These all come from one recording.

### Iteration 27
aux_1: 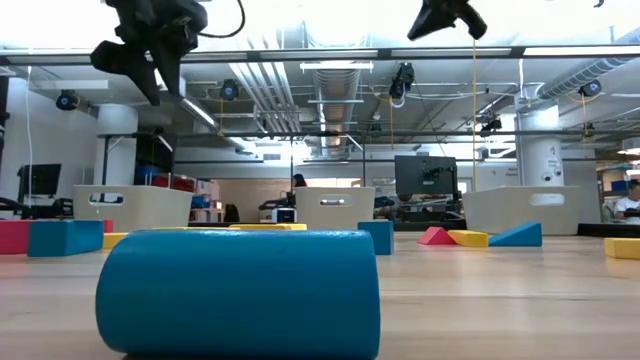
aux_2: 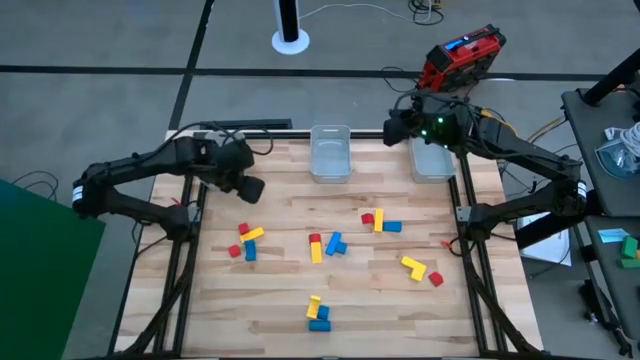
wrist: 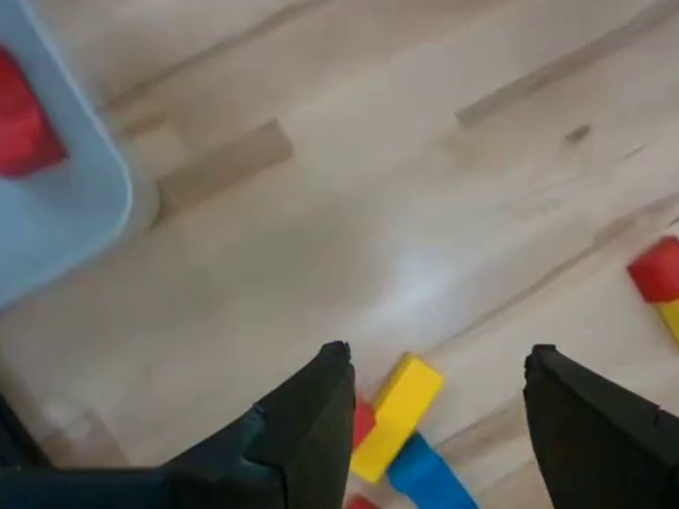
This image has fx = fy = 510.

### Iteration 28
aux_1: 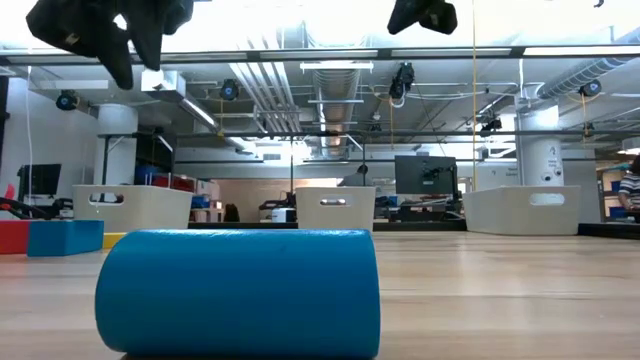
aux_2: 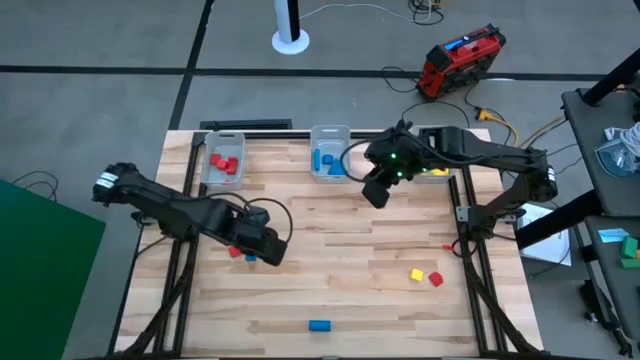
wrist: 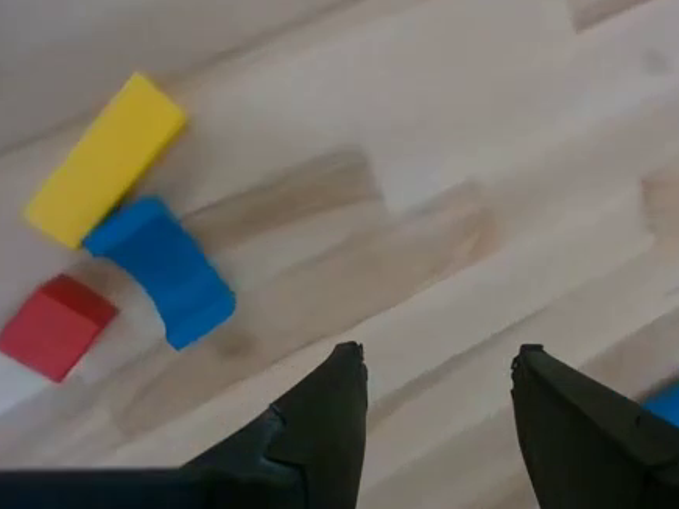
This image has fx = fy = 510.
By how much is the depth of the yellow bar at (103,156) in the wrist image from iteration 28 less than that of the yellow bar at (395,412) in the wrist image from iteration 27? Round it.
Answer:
4 inches.
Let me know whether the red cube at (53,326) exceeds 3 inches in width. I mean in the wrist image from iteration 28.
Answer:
No.
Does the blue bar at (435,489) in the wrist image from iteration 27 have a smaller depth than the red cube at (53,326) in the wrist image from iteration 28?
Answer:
No.
